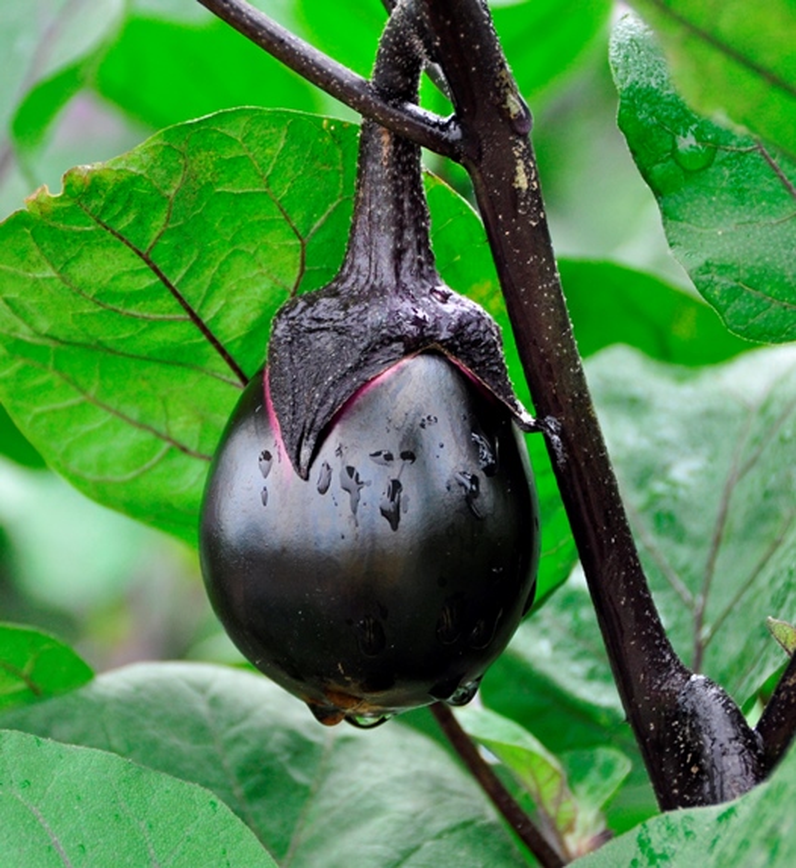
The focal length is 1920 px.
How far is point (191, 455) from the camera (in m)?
0.571
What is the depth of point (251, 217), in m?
0.512
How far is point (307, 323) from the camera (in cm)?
47.2
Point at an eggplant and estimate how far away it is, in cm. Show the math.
Position in the image: (376, 467)
Edge pixels: (357, 721), (400, 6)
Apparent size = √((400 − 357)² + (721 − 6)²) = 716 px
Physical size ≈ 17.0 cm
Distance from the camera = focal length × physical size / apparent size = 1920 × 17.0 / 716 = 45.6 cm
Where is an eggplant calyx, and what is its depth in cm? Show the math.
Position in the image: (371, 347)
Edge pixels: (268, 374), (495, 326)
Apparent size = √((495 − 268)² + (374 − 326)²) = 232 px
Physical size ≈ 5.6 cm
Distance from the camera = focal length × physical size / apparent size = 1920 × 5.6 / 232 = 46.3 cm
